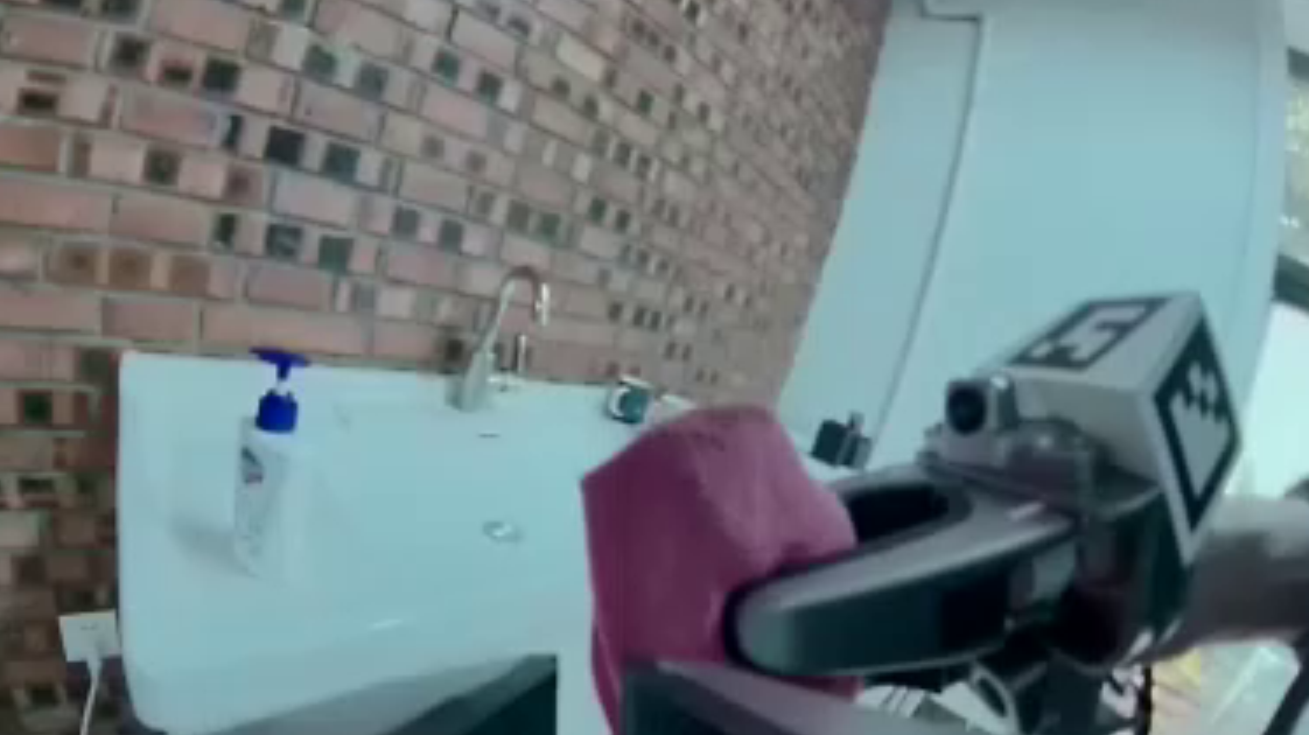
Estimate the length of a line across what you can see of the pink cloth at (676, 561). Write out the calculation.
Real size ~ 5.4 cm
Edge pixels: (600, 470), (723, 617)
Size in pixels = sqrt((723 - 600)**2 + (617 - 470)**2) = 192 px
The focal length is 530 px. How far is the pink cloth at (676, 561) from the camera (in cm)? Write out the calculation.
Depth = focal length * real size / size in pixels = 530 * 5.4 / 192 = 14.9 cm
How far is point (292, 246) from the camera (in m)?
0.643
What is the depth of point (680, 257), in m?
1.222
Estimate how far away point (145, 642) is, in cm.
24.7
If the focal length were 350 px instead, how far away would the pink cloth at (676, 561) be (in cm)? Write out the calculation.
Depth = focal length * real size / size in pixels = 350 * 5.4 / 192 = 9.8 cm
